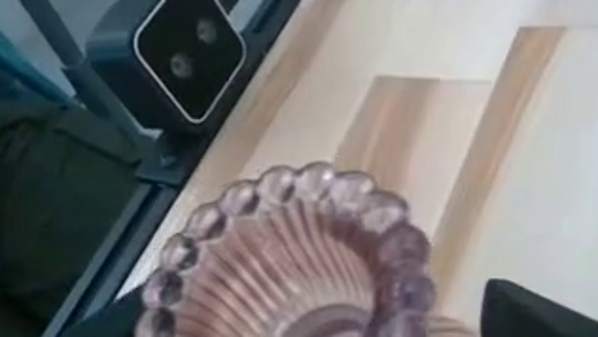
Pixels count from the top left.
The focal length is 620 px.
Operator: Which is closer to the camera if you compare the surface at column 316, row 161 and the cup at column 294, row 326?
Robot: The cup at column 294, row 326 is closer to the camera.
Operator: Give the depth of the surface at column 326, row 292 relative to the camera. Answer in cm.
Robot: Estimated at 9.6 cm.
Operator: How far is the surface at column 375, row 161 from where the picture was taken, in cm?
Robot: It's 20.2 cm away.
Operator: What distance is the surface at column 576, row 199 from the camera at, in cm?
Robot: About 16.7 cm from the camera.
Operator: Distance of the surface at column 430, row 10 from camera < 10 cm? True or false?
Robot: false
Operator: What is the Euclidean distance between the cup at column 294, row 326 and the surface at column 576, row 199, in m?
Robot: Roughly 0.104 m in a straight line.
